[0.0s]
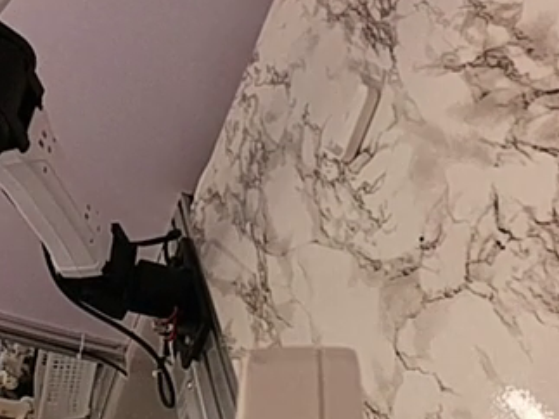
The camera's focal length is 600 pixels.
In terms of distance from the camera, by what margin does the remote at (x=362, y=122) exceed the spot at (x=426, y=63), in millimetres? 58 mm.
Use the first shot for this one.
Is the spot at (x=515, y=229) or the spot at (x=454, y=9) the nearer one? The spot at (x=515, y=229).
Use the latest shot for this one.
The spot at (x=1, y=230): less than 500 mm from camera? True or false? False.
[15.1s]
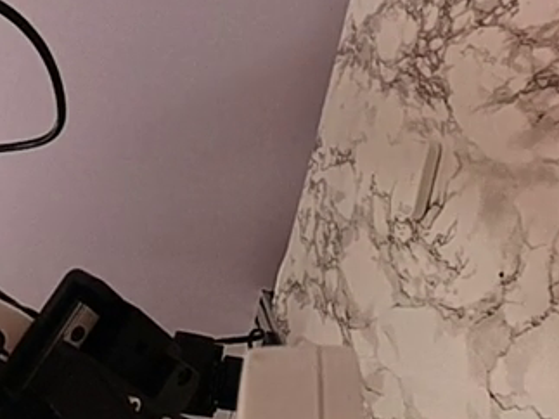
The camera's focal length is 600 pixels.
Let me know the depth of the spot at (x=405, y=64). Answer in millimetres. 495 mm.
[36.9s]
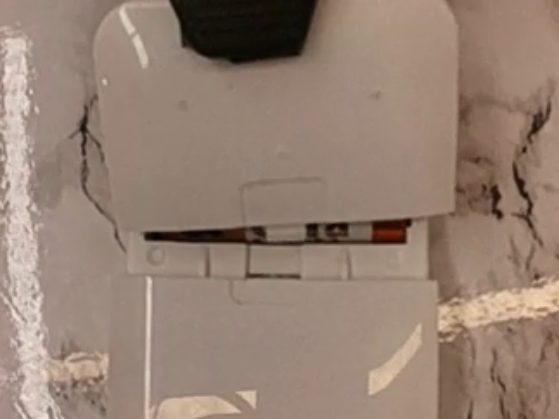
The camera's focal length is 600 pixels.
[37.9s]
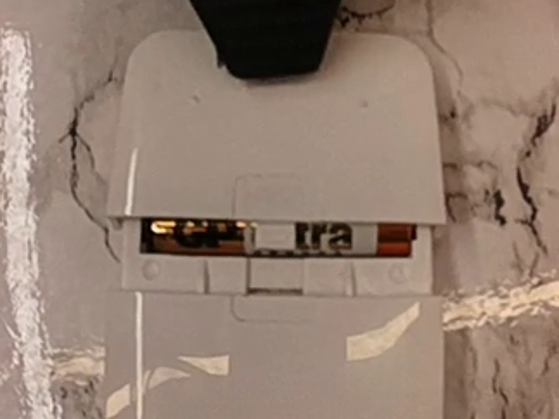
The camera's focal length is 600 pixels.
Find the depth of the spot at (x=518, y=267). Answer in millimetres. 109 mm.
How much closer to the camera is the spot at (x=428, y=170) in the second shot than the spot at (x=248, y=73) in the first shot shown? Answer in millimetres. 318 mm.
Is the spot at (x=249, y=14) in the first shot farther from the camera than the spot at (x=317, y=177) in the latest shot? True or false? True.
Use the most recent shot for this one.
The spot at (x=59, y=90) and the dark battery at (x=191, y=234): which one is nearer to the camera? The dark battery at (x=191, y=234).
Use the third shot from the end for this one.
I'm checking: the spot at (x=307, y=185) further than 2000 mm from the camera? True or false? False.
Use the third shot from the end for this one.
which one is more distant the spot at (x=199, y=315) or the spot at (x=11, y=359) The spot at (x=199, y=315).
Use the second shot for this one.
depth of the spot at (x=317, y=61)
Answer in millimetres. 801 mm.
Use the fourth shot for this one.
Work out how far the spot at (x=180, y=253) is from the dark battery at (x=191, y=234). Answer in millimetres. 4 mm.
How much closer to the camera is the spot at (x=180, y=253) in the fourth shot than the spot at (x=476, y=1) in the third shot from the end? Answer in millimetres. 282 mm.
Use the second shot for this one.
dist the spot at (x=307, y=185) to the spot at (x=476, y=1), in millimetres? 403 mm.
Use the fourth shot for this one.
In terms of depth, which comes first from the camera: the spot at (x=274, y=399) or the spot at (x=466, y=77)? The spot at (x=274, y=399).
